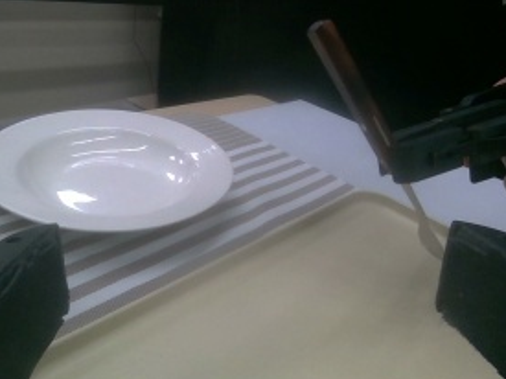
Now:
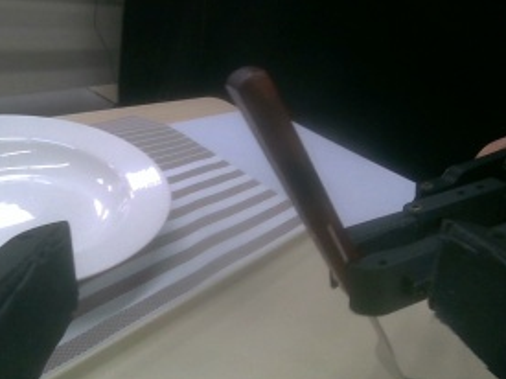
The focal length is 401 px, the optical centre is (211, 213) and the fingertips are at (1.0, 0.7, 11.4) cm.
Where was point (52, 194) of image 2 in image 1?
[134, 170]
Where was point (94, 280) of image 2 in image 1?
[175, 232]
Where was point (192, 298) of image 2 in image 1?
[257, 244]
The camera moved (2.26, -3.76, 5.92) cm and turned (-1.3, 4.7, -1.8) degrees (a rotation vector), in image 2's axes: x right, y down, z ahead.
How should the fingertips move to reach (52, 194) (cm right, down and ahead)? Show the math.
In image 1: (134, 170)
Lens distortion: small
With the camera's turn undone = (134, 170) rotated by (1.3, -4.7, 1.8) degrees = (101, 157)
Parallax in x = 101 - 52 = 49 px
Pixels from centre = 101 - 211 = -110 px
Depth = (focal length * move right - pixels from centre * move ahead) / parallax = (401 * 2.26 - (-110) * 5.92) / 49 = (906.26 - (-651.2)) / 49 = 1557.46 / 49 = 31.8 cm
Right of the camera = (x - centre x) * depth / focal length = (52 - 211) * 31.8 / 401 = -12.6 cm
Down from the camera = (y - centre y) * depth / focal length = (194 - 213) * 31.8 / 401 = -1.5 cm
Offset = (right, down, depth) - fingertips = (-12.6, -1.5, 31.8) - (1.0, 0.7, 11.4) = (-13.6, -2.2, 20.4) cm
Between the fingers? no
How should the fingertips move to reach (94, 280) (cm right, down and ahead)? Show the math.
In image 1: (175, 232)
Lens distortion: small
With the camera's turn undone = (175, 232) rotated by (1.3, -4.7, 1.8) degrees = (141, 221)
Parallax in y = 221 - 280 = -59 px
Pixels from centre = 221 - 213 = 8 px
Depth = (focal length * move down - pixels from centre * move ahead) / parallax = (401 * (-3.76) - 8 * 5.92) / (-59) = (-1507.76 - 47.36) / (-59) = -1555.12 / (-59) = 26.4 cm
Right of the camera = (x - centre x) * depth / focal length = (94 - 211) * 26.4 / 401 = -7.7 cm
Down from the camera = (y - centre y) * depth / focal length = (280 - 213) * 26.4 / 401 = 4.4 cm
Offset = (right, down, depth) - fingertips = (-7.7, 4.4, 26.4) - (1.0, 0.7, 11.4) = (-8.7, 3.7, 15.0) cm
Between the fingers? no
